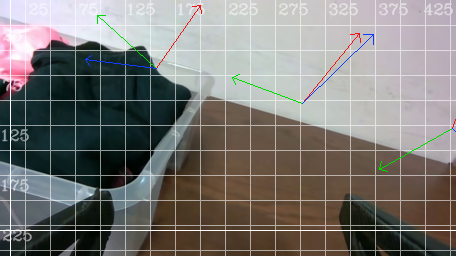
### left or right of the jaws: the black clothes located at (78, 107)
The black clothes located at (78, 107)? left.

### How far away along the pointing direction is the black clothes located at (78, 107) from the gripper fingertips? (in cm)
That'd be 13.1 centimetres.

